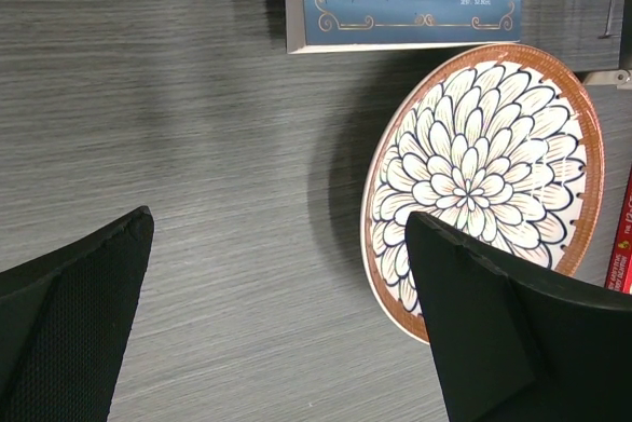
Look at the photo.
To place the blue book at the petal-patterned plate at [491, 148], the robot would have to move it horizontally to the right in the image.
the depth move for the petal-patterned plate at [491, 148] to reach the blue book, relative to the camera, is closer
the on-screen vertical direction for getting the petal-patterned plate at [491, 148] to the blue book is up
